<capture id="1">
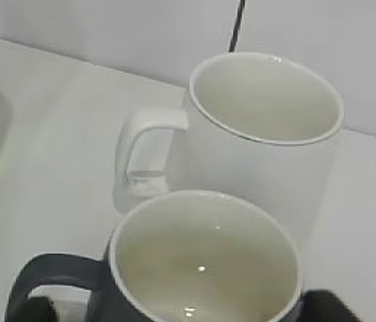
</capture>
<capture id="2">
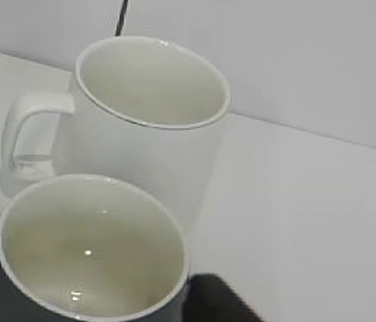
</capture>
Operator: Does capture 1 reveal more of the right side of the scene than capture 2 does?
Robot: No
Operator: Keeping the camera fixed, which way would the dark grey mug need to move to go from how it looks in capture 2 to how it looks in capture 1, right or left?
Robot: Right
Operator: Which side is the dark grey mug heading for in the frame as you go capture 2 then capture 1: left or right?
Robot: Right
